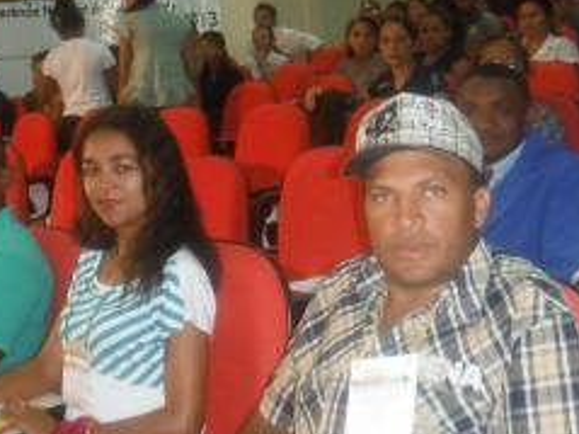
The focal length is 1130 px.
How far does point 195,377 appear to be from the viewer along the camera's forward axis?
210cm

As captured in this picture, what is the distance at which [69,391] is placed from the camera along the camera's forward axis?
7.51 ft

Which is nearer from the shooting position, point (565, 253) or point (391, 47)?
point (565, 253)

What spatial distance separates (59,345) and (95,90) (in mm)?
4209

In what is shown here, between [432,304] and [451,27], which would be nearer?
[432,304]

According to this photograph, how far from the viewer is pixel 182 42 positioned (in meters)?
6.40

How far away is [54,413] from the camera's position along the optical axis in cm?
238

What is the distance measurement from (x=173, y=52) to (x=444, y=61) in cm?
170

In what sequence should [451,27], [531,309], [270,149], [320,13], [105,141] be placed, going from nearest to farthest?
[531,309] < [105,141] < [270,149] < [451,27] < [320,13]

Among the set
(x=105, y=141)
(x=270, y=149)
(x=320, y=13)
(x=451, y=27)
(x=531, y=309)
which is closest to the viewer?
(x=531, y=309)

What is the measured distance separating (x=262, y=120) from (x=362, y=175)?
3.40m

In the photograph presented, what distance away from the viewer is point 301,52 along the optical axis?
9.58m

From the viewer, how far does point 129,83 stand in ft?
20.9

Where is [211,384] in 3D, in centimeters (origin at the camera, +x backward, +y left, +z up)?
(-227, 16, -34)

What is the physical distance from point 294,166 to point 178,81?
9.97ft

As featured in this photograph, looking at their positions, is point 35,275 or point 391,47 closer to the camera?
point 35,275

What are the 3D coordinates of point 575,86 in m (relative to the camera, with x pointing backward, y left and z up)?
(-5.27, -1.34, 0.61)

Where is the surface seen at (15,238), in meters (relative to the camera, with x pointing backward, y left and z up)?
(-2.62, 0.63, -0.05)

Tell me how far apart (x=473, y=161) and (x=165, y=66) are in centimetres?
471

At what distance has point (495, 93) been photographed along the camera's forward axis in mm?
2931

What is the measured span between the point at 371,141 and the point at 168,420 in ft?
2.30

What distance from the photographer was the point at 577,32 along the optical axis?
880cm

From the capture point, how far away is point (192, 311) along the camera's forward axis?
213 cm
